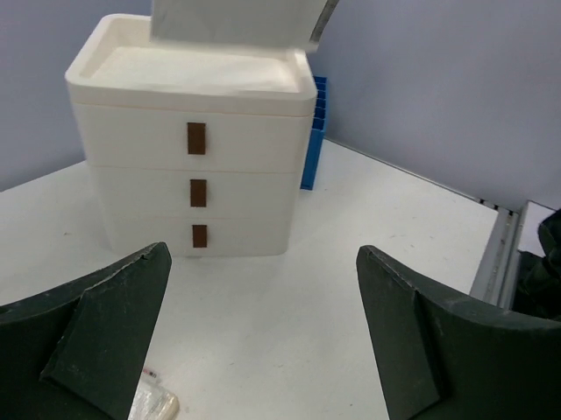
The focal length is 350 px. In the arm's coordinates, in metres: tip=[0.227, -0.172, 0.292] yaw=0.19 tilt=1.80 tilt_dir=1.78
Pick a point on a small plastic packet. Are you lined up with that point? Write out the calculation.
Small plastic packet: pixel (153, 404)
Going straight down, the gripper lands: below the picture
Gap right in the picture ~ -0.090 m
Gap up in the picture ~ 0.048 m
Picture right, in the arm's axes = (cos(yaw), sin(yaw)) = (cos(0.19), sin(0.19)) = (0.982, 0.189)
Picture up, in the arm's axes = (-sin(yaw), cos(yaw)) = (-0.189, 0.982)
Move = gap right * picture right + gap up * picture up = -0.090 * (0.982, 0.189) + 0.048 * (-0.189, 0.982) = (-0.097, 0.030) m
New position = tip + move = (0.227, -0.172) + (-0.097, 0.030) = (0.130, -0.142) m
Length of the move = sqrt((-0.097)**2 + 0.030**2) = 0.102 m
Lined up (within 0.02 m)? 0.102 >= 0.02, so no
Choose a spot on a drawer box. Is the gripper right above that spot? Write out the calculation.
Drawer box: pixel (193, 140)
Going straight down, the gripper lands: below the picture
Gap right in the picture ~ -0.080 m
Gap up in the picture ~ 0.251 m
Picture right, in the arm's axes = (cos(yaw), sin(yaw)) = (cos(0.19), sin(0.19)) = (0.982, 0.189)
Picture up, in the arm's axes = (-sin(yaw), cos(yaw)) = (-0.189, 0.982)
Move = gap right * picture right + gap up * picture up = -0.080 * (0.982, 0.189) + 0.251 * (-0.189, 0.982) = (-0.126, 0.231) m
New position = tip + move = (0.227, -0.172) + (-0.126, 0.231) = (0.101, 0.059) m
Length of the move = sqrt((-0.126)**2 + 0.231**2) = 0.263 m
Lined up (within 0.02 m)? 0.263 >= 0.02, so no
